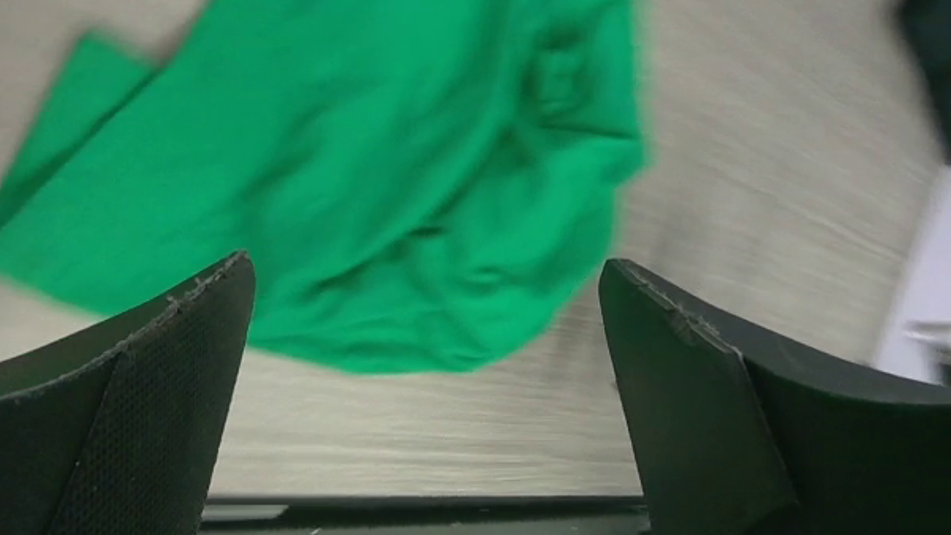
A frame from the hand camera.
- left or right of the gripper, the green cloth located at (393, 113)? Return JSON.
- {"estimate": "left"}
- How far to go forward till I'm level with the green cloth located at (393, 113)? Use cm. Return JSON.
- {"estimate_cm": 16.9}
